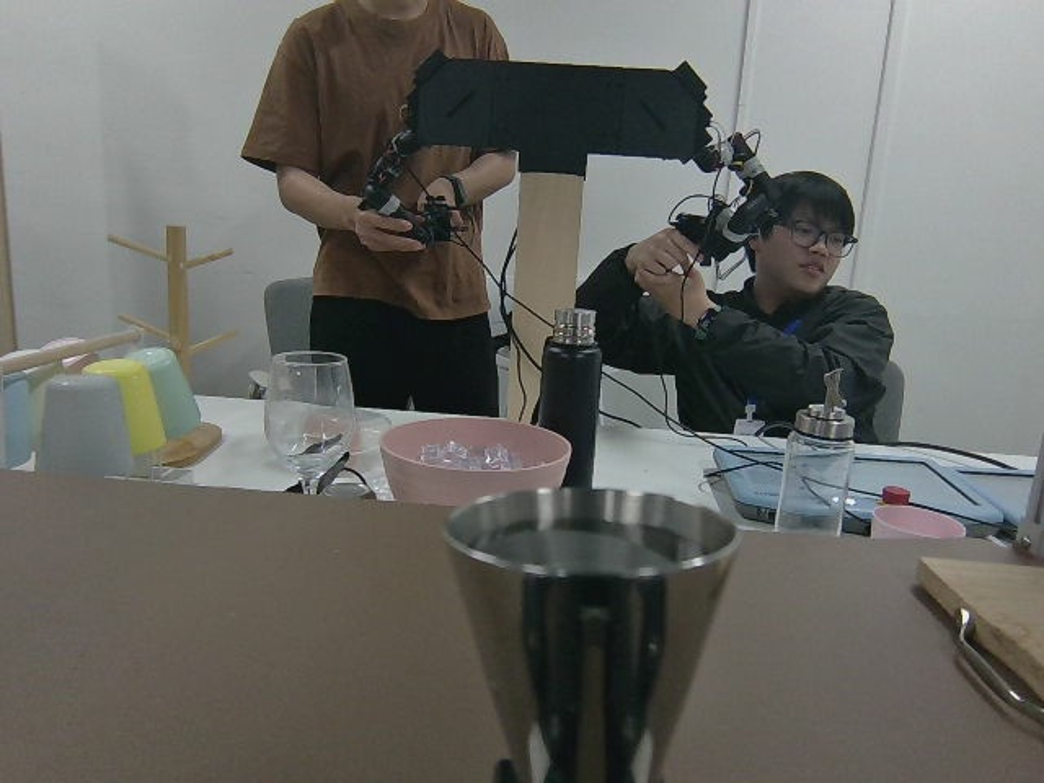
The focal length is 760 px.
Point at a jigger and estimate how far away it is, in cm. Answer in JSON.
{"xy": [591, 628], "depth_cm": 19.1}
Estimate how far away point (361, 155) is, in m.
1.478
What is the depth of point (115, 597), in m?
0.414
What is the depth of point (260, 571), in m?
0.457
